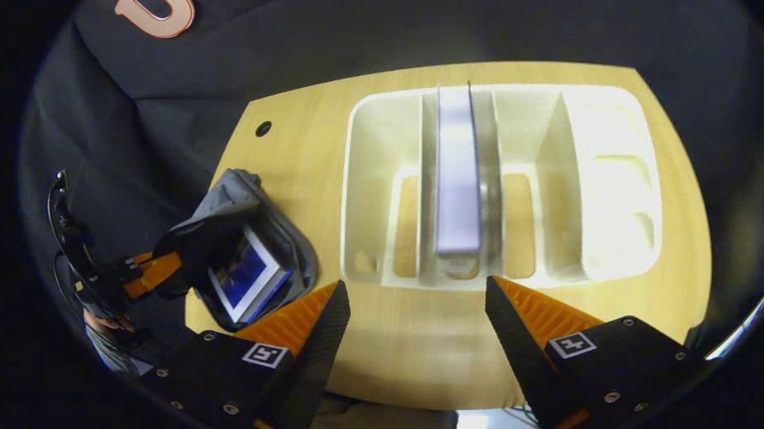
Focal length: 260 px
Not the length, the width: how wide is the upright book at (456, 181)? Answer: 28 mm
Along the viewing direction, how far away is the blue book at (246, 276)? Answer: 361 mm
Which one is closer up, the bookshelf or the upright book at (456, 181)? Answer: The upright book
